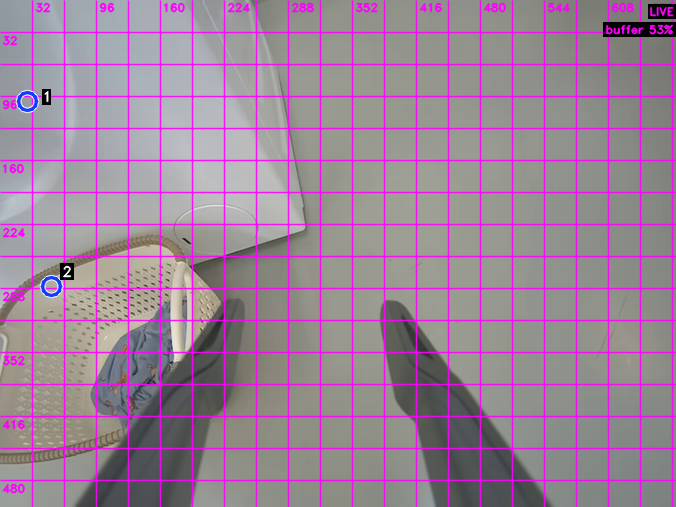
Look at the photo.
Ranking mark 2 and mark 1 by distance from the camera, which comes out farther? It's mark 2.
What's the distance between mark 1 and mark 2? Looks like 25.5 centimeters.
